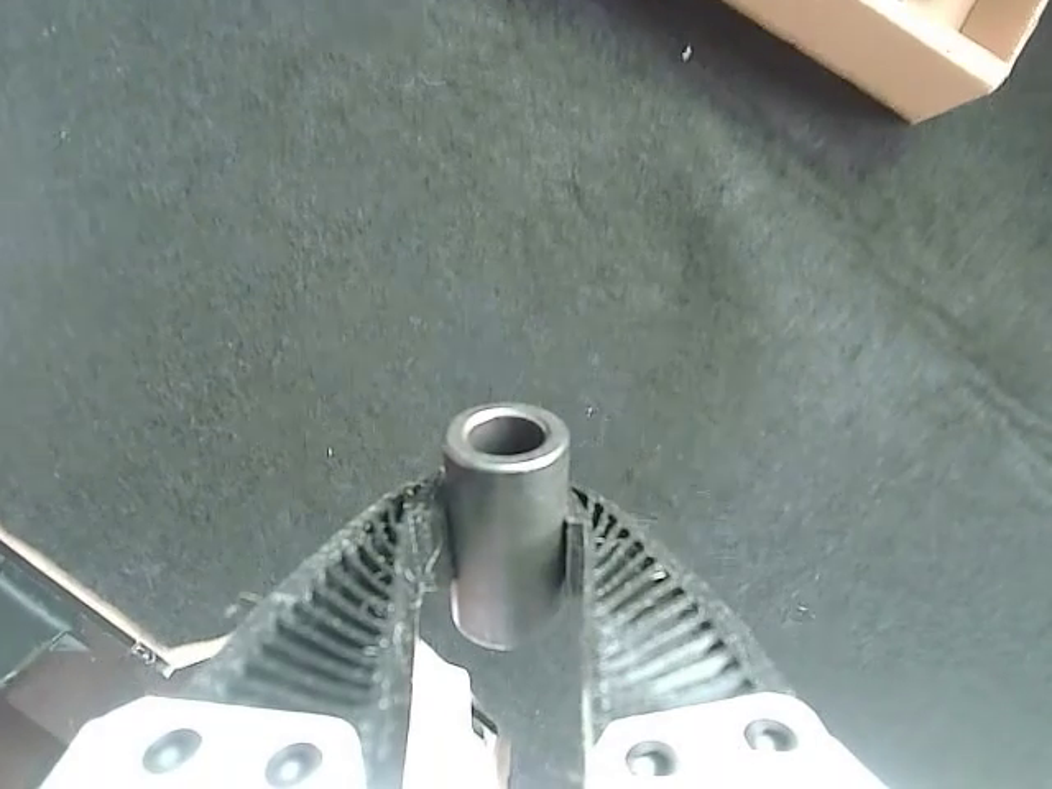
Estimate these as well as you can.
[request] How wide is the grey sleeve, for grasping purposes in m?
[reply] 0.018 m
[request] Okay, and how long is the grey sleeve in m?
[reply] 0.043 m
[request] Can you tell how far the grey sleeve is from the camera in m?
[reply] 0.107 m
